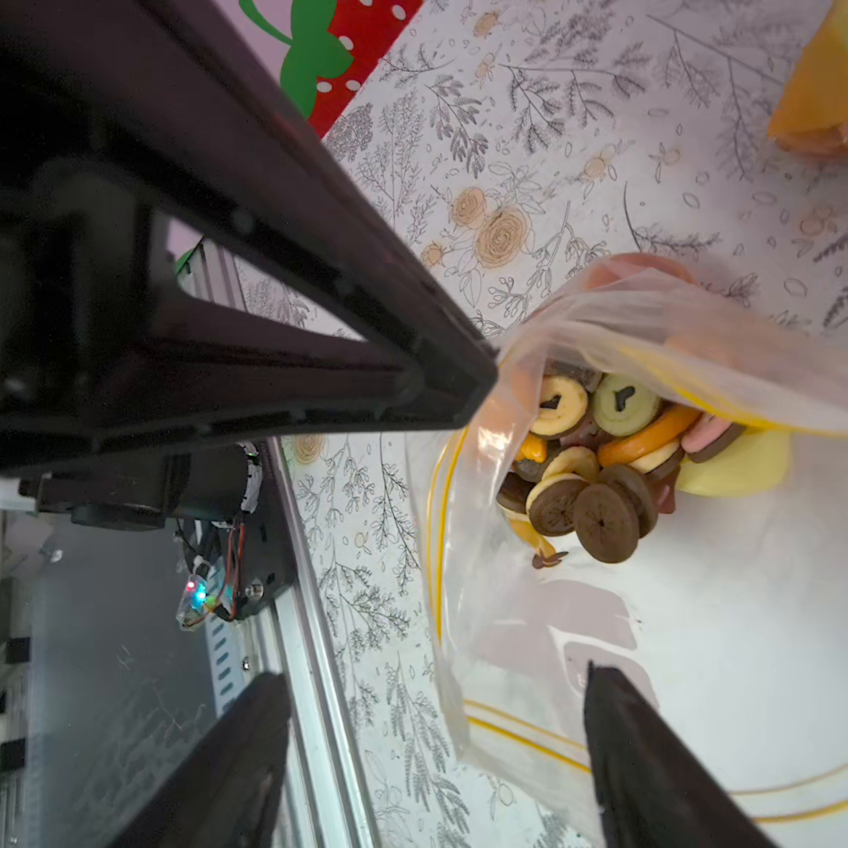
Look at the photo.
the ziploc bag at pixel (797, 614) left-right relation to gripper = right
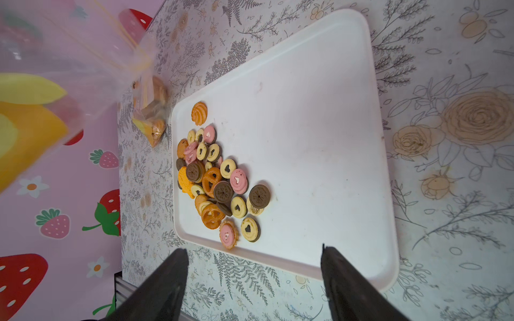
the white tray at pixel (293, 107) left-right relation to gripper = right
